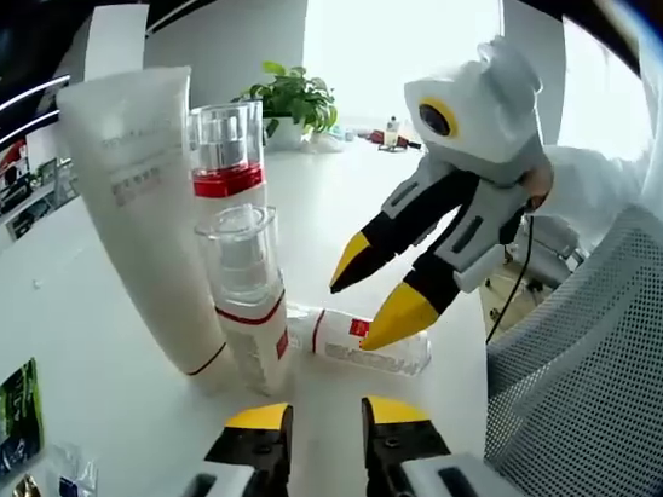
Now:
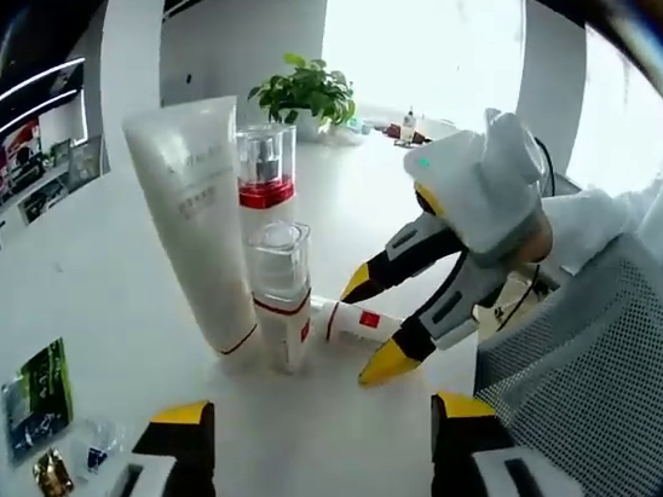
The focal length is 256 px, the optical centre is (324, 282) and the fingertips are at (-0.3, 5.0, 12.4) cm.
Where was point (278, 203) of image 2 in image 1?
[243, 191]
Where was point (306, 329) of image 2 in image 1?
[284, 342]
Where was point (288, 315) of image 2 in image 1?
[257, 324]
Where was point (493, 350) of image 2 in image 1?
[504, 351]
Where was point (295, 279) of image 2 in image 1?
[263, 277]
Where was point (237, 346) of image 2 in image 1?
[204, 366]
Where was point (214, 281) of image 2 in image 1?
[165, 284]
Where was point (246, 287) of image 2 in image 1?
[207, 295]
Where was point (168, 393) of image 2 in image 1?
[138, 418]
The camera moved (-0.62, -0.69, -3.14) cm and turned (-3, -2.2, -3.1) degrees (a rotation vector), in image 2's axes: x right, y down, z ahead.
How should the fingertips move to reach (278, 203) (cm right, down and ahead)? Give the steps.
Match in image 1: (243, 191)
Lens distortion: too large to triangulate
Depth by eye: about 15.3 cm
Right of the camera: about -2.9 cm
Down from the camera: about -5.0 cm
Offset = (right, down, depth) - fingertips = (-2.9, -5.0, 15.3) - (-0.3, 5.0, 12.4) = (-2.6, -10.0, 2.9) cm
Between the fingers? no
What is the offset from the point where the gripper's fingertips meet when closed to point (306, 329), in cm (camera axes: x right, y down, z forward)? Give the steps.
Match in image 1: (284, 342)
Lens distortion: too large to triangulate
Depth by eye: about 16.8 cm
Right of the camera = (x - centre x) * depth / focal length = (306 - 324) * 16.8 / 256 = -1.2 cm
Down from the camera = (y - centre y) * depth / focal length = (329 - 282) * 16.8 / 256 = 3.1 cm
Offset = (right, down, depth) - fingertips = (-1.2, 3.1, 16.8) - (-0.3, 5.0, 12.4) = (-0.9, -1.9, 4.4) cm
Between the fingers? no
